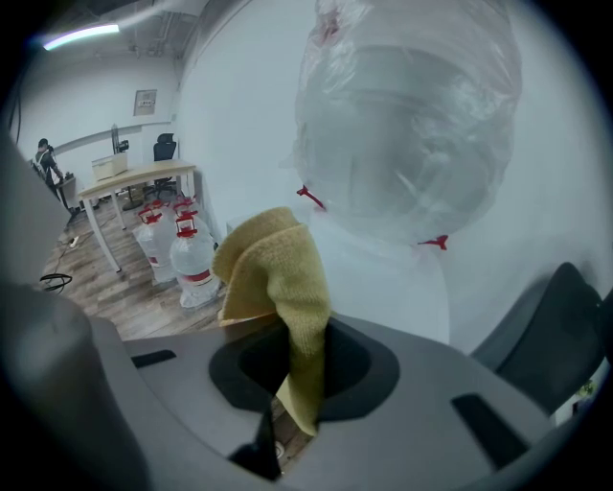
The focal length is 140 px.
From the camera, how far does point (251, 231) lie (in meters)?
0.088

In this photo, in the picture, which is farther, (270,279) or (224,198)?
(224,198)

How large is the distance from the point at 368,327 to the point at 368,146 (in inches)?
5.18

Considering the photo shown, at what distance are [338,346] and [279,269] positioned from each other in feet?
0.191

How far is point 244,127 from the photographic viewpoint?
0.518 meters

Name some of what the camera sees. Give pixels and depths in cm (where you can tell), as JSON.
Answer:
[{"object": "white dispenser", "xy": [383, 279]}, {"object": "cloth", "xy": [279, 287], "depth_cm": 8.2}]

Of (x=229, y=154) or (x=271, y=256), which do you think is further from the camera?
(x=229, y=154)

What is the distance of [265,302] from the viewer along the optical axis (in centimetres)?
9.5

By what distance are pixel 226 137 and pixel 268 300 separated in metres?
0.919

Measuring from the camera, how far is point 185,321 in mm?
674

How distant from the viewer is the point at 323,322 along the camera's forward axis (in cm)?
8.4

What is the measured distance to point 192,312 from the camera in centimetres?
74.0

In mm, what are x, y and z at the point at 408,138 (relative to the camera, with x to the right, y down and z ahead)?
(71, -74, 78)

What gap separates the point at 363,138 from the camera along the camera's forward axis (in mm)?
101

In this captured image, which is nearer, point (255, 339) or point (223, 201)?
point (255, 339)

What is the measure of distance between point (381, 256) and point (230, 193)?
0.869 metres

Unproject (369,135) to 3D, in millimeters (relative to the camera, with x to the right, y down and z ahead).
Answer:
(48, -85, 96)

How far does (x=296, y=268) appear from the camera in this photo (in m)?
0.083
